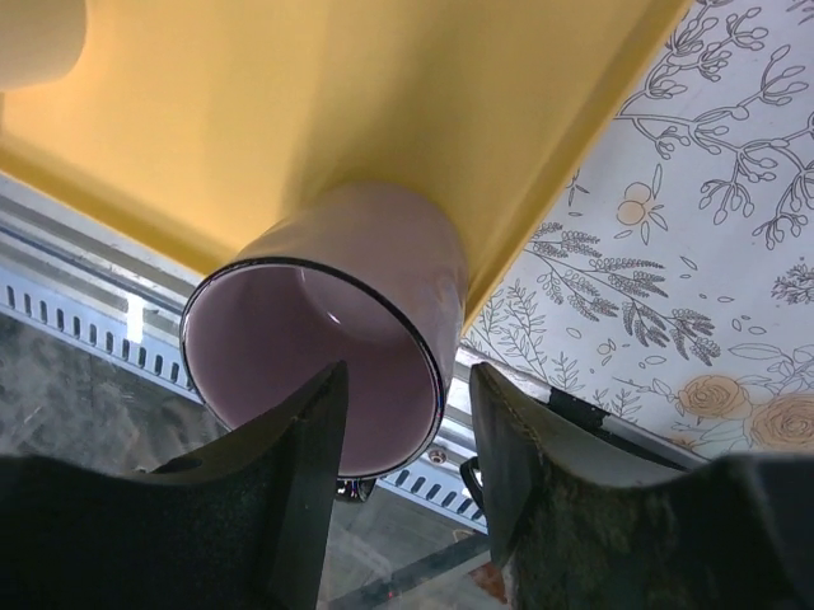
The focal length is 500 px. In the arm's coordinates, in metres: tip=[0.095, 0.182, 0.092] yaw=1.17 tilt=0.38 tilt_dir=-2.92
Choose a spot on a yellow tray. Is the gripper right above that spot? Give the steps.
Yellow tray: at (201, 117)
Where the gripper would land: (456, 251)
Gap right in the picture ≈ -0.111 m
Gap up in the picture ≈ 0.053 m
Picture right, in the arm's axes = (cos(yaw), sin(yaw)) = (cos(1.17), sin(1.17)) = (0.390, 0.921)
Picture up, in the arm's axes = (-sin(yaw), cos(yaw)) = (-0.921, 0.390)
Move = gap right × picture right + gap up × picture up = -0.111 × (0.390, 0.921) + 0.053 × (-0.921, 0.390) = (-0.092, -0.082) m
Target = tip + move = (0.095, 0.182) + (-0.092, -0.082) = (0.003, 0.100) m
Length of the move = √((-0.092)² + (-0.082)²) = 0.123 m
Lined up (within 0.02 m)? 0.123 ≥ 0.02, so no
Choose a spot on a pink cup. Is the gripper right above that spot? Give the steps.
Pink cup: at (358, 280)
Where the gripper would land: (456, 251)
Gap right in the picture ≈ -0.014 m
Gap up in the picture ≈ 0.030 m, ignoring height (the point only appears below the landing spot because of the viewpoint)
Picture right, in the arm's axes = (cos(yaw), sin(yaw)) = (cos(1.17), sin(1.17)) = (0.390, 0.921)
Picture up, in the arm's axes = (-sin(yaw), cos(yaw)) = (-0.921, 0.390)
Move = gap right × picture right + gap up × picture up = -0.014 × (0.390, 0.921) + 0.030 × (-0.921, 0.390) = (-0.033, -0.001) m
Target = tip + move = (0.095, 0.182) + (-0.033, -0.001) = (0.062, 0.181) m
Length of the move = √((-0.033)² + (-0.001)²) = 0.033 m
Lined up (within 0.02 m)? 0.033 ≥ 0.02, so no
